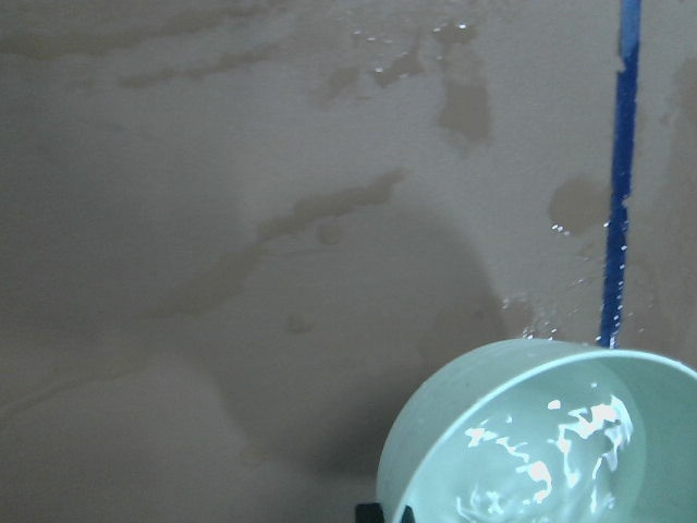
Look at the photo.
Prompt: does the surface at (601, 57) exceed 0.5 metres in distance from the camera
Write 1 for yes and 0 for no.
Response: 0

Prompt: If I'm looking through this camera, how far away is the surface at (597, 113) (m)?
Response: Roughly 0.213 metres.

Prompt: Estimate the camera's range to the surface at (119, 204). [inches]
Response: About 7.1 inches from the camera.

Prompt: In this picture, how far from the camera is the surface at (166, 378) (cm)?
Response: Maybe 19.6 centimetres.

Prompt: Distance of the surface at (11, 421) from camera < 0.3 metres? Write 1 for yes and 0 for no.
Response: 1

